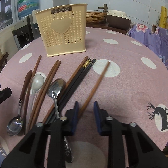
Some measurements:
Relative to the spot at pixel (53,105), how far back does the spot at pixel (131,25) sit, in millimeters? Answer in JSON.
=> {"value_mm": 423}
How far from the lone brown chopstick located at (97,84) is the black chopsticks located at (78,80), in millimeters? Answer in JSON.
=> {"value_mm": 39}
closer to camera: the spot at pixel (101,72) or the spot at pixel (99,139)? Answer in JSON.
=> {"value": "spot at pixel (99,139)"}
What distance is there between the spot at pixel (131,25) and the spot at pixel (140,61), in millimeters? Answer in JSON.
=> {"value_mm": 707}
